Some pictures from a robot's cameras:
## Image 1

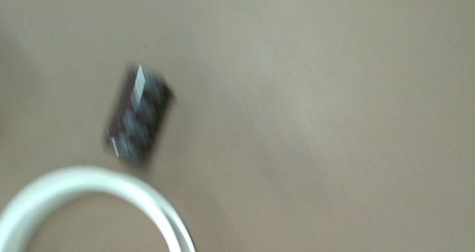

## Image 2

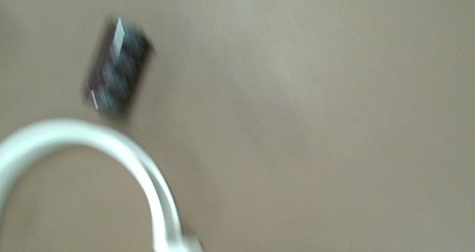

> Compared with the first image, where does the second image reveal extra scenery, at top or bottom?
Bottom.
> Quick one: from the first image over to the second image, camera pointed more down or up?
Down.
